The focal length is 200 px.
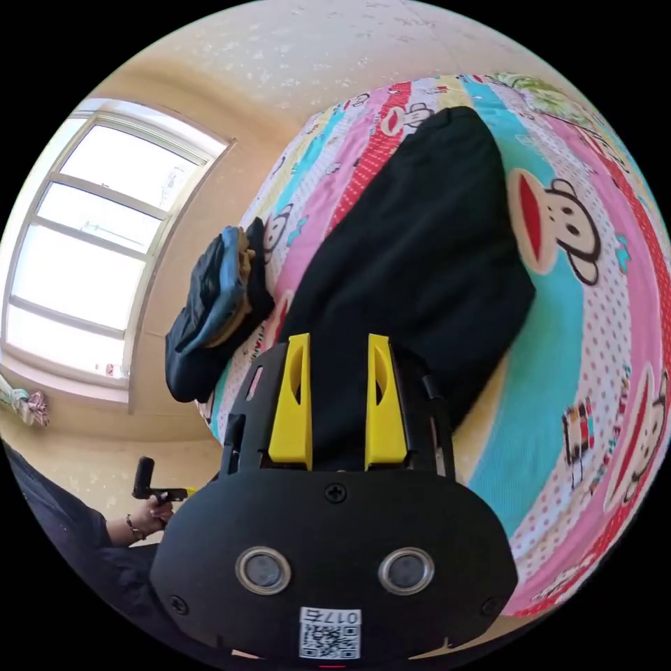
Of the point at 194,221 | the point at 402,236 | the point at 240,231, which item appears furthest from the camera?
the point at 194,221

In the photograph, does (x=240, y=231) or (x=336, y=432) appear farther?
(x=240, y=231)

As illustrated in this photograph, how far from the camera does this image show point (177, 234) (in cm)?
83.8

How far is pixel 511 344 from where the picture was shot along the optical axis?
166 mm

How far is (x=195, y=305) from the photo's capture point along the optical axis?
1.386ft

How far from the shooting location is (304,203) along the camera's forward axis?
0.454 m

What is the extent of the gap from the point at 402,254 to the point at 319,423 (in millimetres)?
254

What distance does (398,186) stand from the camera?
10.35 inches

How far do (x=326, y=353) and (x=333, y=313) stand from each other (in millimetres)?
59

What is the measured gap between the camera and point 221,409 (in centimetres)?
49.2

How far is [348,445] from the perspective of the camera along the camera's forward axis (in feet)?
0.784

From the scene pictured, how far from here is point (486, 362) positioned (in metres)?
0.172

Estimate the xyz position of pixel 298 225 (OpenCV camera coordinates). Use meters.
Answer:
(-0.097, -0.293, 0.440)

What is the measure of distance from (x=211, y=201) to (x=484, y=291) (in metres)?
1.483

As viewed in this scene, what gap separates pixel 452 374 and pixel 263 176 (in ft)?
5.499

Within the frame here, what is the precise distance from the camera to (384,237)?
0.250 meters

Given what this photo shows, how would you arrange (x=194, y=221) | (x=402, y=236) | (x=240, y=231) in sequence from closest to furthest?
(x=402, y=236), (x=240, y=231), (x=194, y=221)

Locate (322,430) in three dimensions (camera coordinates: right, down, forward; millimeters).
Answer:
(-19, 121, 252)

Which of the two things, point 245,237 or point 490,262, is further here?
point 245,237

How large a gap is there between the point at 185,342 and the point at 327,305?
394 millimetres

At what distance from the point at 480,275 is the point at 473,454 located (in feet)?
0.666

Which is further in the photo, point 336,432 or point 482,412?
point 336,432

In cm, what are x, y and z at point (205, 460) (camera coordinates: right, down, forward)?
(-91.7, 83.7, 104.0)
